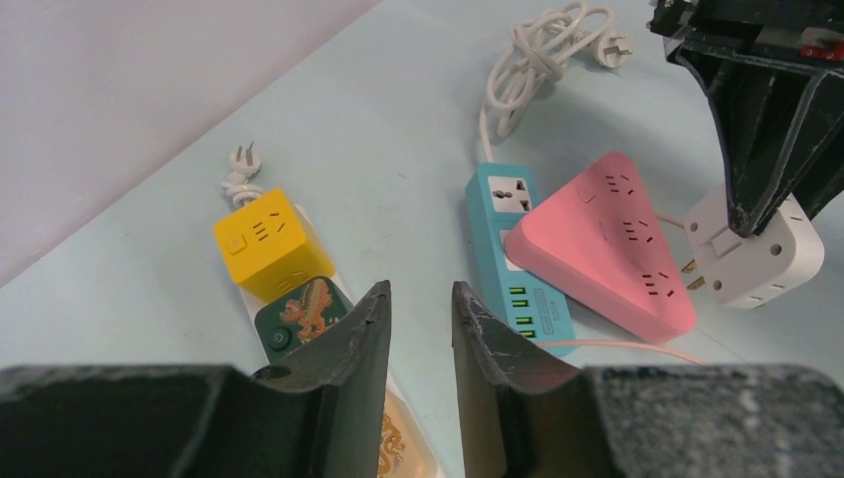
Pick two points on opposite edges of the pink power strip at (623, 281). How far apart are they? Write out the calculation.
True size ≈ 12.5 cm
Edge pixels: (557, 192), (667, 340)
Apparent size = √((667 - 557)² + (340 - 192)²) = 184 px
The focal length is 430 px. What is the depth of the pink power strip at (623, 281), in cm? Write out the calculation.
Distance from the camera = focal length × true size / apparent size = 430 × 12.5 / 184 = 29.2 cm
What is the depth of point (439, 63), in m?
0.488
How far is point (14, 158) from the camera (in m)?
0.392
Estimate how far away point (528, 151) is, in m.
0.408
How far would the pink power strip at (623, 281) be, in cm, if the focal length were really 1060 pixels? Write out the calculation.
Distance from the camera = focal length × true size / apparent size = 1060 × 12.5 / 184 = 72.0 cm
